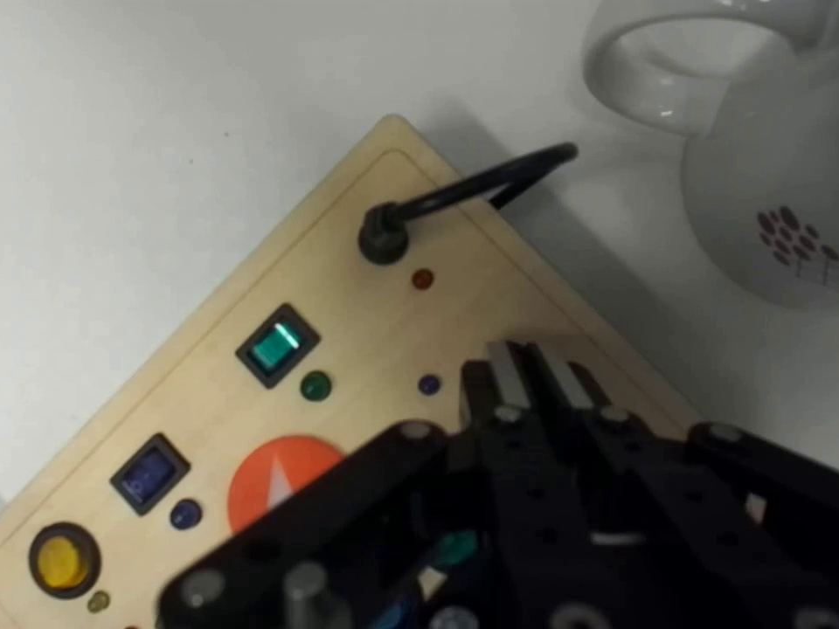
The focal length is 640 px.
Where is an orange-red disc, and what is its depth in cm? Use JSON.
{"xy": [287, 461], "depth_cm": 18.1}
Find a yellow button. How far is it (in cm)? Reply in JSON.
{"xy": [63, 562], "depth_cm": 19.1}
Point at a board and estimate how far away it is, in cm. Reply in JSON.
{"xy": [400, 333], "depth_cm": 17.6}
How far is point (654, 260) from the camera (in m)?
0.19
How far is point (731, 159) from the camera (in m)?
0.15
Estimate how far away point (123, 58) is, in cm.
21.4
